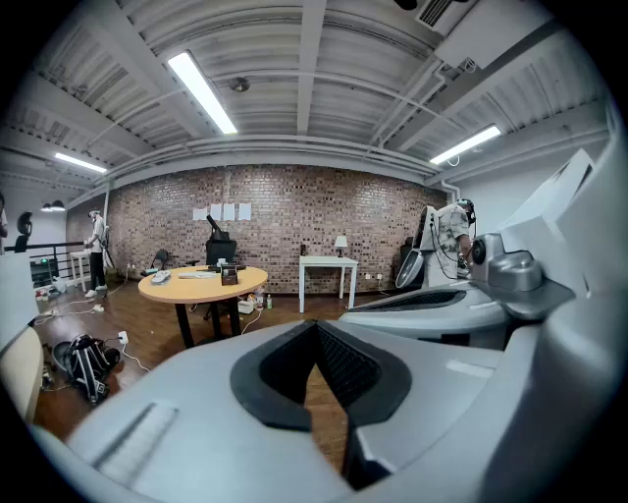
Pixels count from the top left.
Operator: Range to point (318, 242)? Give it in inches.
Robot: It's 102.0 inches away.
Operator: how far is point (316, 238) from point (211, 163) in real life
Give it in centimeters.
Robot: About 245.5 centimeters apart.
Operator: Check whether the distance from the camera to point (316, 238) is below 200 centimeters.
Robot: no
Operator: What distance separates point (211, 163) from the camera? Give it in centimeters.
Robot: About 223.1 centimeters.
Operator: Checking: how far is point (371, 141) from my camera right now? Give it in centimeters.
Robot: Estimated at 208.7 centimeters.
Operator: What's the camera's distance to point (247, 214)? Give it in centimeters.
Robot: It's 241.9 centimeters away.
